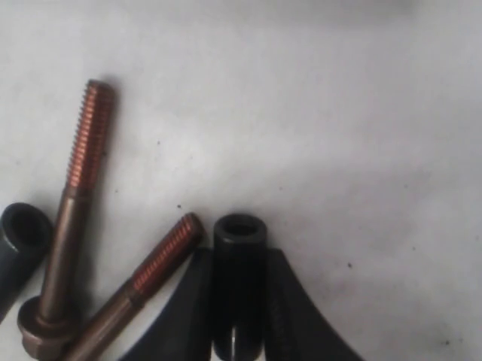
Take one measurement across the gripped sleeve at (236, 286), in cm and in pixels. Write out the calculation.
Real size: about 1.4 cm
Edge pixels: (212, 286), (266, 288)
Size in the image = sqrt((266 - 212)^2 + (288 - 286)^2) = 54 px
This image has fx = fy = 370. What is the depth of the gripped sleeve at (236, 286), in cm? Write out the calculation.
Distance from the camera = focal length * real size / size in the image = 370 * 1.4 / 54 = 9.6 cm
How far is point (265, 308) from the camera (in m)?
0.105
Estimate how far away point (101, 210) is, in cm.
11.6
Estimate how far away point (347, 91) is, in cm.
10.3
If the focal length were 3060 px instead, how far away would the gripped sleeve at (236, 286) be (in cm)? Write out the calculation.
Distance from the camera = focal length * real size / size in the image = 3060 * 1.4 / 54 = 79.3 cm
